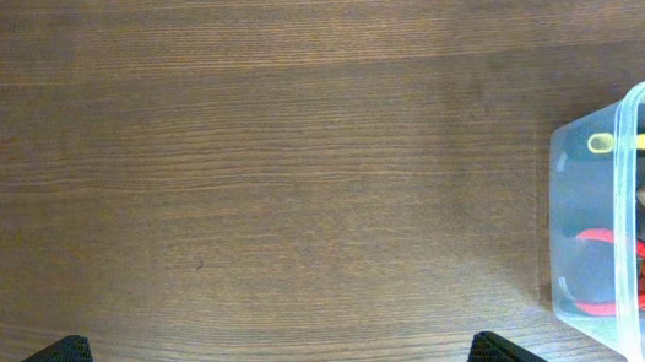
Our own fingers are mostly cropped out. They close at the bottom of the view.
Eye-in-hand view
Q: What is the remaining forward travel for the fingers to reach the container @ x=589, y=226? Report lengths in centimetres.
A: About 19 cm.
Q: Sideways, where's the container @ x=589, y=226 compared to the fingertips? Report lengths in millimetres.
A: 226 mm right or so.
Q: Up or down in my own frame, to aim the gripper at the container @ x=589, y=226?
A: It's down.
